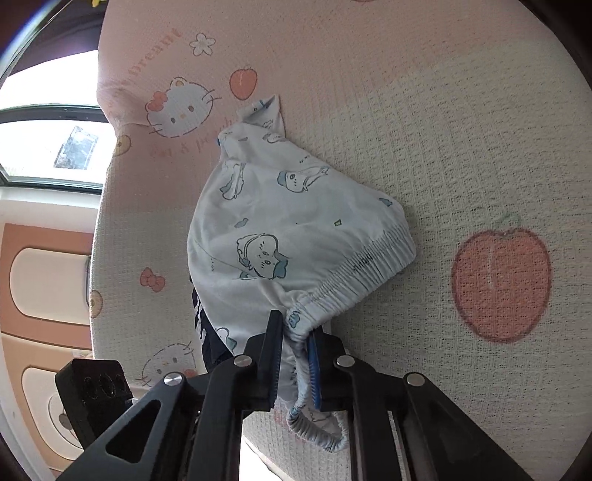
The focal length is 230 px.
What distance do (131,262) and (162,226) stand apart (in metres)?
0.091

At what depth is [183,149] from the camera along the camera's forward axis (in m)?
0.398

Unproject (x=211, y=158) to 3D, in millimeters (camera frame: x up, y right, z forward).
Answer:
(185, -159, 384)

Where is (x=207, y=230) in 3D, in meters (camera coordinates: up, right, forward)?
(0.021, -0.070, 0.171)

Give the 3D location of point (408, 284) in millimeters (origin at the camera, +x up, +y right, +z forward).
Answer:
(-14, 58, 110)

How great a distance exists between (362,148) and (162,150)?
0.429 metres

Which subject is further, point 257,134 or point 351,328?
point 257,134

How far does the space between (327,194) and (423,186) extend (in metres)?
0.055

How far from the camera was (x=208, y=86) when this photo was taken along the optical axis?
1.042ft

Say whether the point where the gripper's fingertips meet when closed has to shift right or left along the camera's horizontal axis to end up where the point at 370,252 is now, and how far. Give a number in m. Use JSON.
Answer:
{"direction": "right", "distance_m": 0.034}

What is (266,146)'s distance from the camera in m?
0.203

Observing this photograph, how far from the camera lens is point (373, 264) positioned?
0.108 meters

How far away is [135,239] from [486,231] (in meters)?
0.469

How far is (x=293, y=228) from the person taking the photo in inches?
5.07

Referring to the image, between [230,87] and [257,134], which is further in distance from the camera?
[230,87]

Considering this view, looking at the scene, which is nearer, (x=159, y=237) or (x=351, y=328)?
(x=351, y=328)

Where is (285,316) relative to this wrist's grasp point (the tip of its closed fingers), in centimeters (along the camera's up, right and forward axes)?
(0.7, -0.7, -1.7)

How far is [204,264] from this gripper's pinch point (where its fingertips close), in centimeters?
8.2

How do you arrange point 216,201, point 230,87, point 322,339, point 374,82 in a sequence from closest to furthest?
1. point 322,339
2. point 374,82
3. point 216,201
4. point 230,87

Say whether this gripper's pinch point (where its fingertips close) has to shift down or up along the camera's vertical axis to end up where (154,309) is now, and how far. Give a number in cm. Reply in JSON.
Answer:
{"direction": "down", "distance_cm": 5.8}

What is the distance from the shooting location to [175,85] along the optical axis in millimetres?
317

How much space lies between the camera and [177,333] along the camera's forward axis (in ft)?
1.242

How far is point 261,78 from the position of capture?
27.6 cm

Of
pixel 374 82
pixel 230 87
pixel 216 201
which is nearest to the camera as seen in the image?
pixel 374 82

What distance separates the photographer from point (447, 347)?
88 mm

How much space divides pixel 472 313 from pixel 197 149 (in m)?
0.488

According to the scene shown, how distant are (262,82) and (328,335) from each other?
36.1cm
